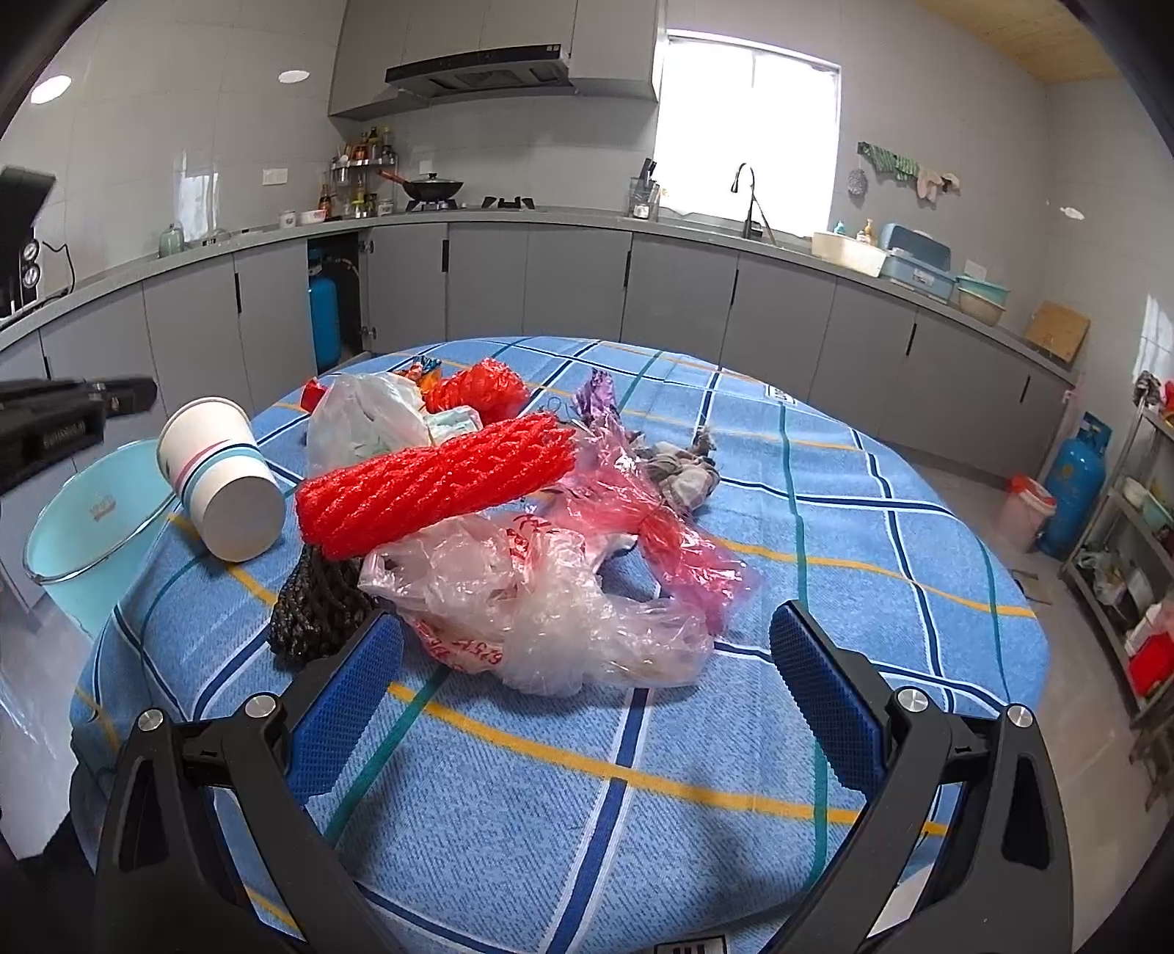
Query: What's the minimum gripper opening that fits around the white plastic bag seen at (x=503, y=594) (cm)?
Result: Around 6.1 cm
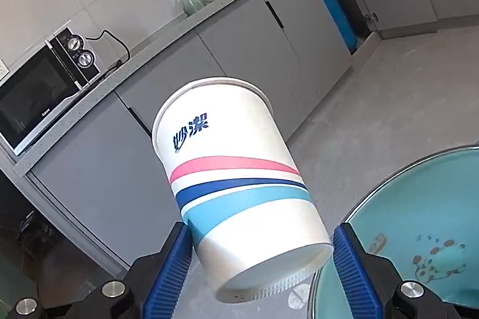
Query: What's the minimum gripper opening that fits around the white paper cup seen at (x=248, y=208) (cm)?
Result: Around 5.0 cm
